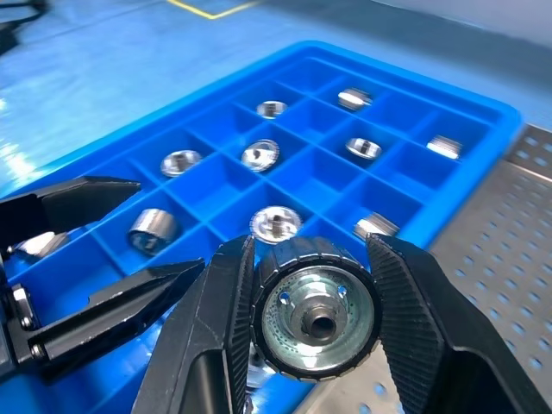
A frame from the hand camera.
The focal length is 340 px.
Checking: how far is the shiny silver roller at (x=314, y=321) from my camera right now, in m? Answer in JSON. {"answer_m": 0.09}
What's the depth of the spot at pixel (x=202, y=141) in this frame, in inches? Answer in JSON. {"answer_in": 12}
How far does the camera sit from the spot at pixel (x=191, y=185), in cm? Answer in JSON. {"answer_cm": 27}
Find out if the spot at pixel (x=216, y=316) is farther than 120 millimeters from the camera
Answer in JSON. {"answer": false}
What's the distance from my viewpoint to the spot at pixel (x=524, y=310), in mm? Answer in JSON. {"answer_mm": 227}
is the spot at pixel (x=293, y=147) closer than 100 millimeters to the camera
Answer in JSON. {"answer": false}
